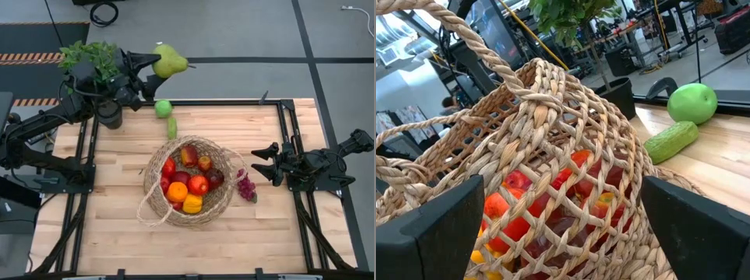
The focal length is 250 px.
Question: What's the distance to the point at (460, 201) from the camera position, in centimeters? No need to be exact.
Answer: 8 cm.

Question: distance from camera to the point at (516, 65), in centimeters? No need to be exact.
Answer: 117 cm.

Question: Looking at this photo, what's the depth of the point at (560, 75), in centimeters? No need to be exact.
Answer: 26 cm.

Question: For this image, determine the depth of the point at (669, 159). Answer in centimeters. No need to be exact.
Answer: 46 cm.

